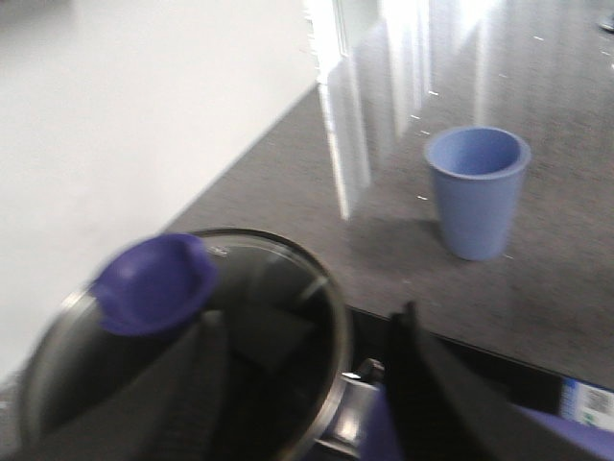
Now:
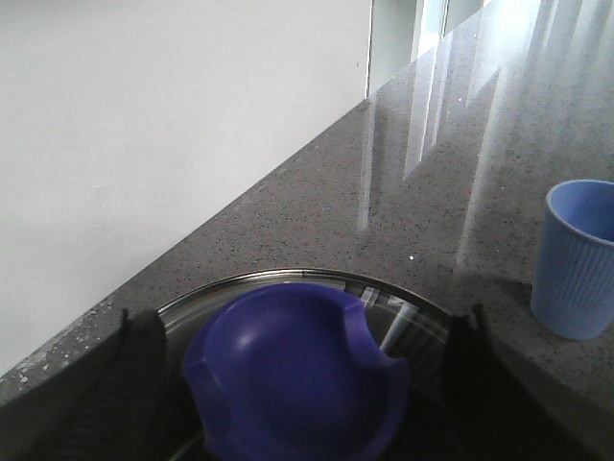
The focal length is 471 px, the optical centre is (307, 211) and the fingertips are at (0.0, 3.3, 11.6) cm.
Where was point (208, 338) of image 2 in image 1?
[109, 270]
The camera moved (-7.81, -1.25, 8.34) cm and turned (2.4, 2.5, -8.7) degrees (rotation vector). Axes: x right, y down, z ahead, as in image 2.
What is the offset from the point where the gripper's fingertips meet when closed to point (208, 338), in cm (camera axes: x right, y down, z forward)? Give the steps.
In image 1: (109, 270)
Lens distortion: small
Without the rotation = (109, 270) rotated by (-2.4, -2.5, 8.7) degrees = (75, 258)
Disparity in x = 75 - 208 = -133 px
Pixels from centre = 75 - 307 = -232 px
Depth = (focal length * move right - pixels from centre * move ahead) / disparity = (471 * (-7.81) - (-232) * 8.34) / (-133) = (-3678.51 - (-1934.88)) / (-133) = -1743.63 / (-133) = 13.1 cm
Right of the camera = (x - centre x) * depth / focal length = (208 - 307) * 13.1 / 471 = -2.8 cm
Down from the camera = (y - centre y) * depth / focal length = (338 - 211) * 13.1 / 471 = 3.5 cm
From the fingertips = (right, down, depth) - fingertips = (-2.8, 3.5, 13.1) - (0.0, 3.3, 11.6) = (-2.8, 0.2, 1.5) cm
Between the fingers? maybe
